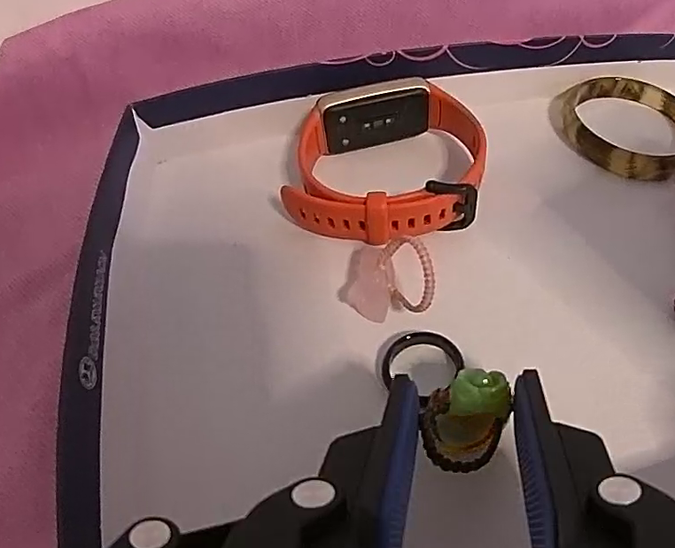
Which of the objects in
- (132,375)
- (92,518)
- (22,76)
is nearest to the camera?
(92,518)

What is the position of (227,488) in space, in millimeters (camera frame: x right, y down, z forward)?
(-31, 56, 135)

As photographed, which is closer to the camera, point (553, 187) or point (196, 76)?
point (553, 187)

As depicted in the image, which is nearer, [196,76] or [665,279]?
[665,279]

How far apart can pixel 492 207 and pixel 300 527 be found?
136mm

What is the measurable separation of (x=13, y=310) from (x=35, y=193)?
0.07m

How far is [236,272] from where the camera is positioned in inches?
7.00

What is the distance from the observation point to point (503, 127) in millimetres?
206

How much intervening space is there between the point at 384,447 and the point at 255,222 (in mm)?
113

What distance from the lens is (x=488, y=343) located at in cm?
15.1

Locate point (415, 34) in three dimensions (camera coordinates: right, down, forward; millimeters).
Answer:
(38, -129, 272)

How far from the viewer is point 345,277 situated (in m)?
0.17

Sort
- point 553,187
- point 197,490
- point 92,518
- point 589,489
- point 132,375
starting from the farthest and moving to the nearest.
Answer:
1. point 553,187
2. point 132,375
3. point 197,490
4. point 92,518
5. point 589,489

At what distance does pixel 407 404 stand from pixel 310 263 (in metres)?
0.08

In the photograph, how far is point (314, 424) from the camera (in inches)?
5.64

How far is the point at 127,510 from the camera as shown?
129mm

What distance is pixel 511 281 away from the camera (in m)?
0.16

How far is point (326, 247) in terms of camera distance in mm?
179

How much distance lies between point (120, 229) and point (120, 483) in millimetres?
85

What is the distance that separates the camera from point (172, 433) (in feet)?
0.48

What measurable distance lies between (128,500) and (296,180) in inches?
4.91

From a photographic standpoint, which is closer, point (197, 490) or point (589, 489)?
point (589, 489)

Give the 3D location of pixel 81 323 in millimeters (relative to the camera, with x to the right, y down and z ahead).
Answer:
(-73, 14, 140)
